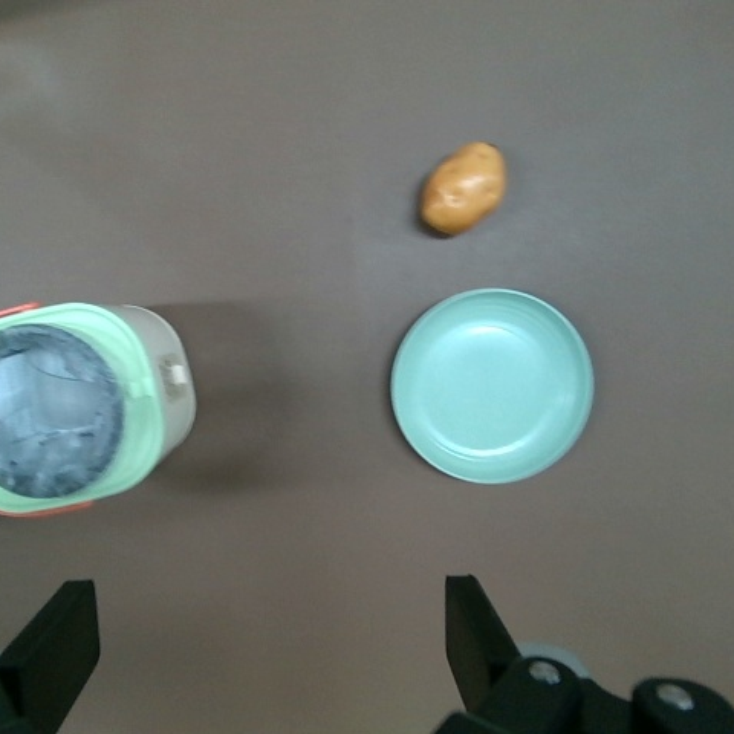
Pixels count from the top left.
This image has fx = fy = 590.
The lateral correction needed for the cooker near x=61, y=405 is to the left.
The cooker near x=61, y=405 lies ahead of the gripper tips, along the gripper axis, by 30 cm.
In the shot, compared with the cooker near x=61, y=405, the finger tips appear lower.
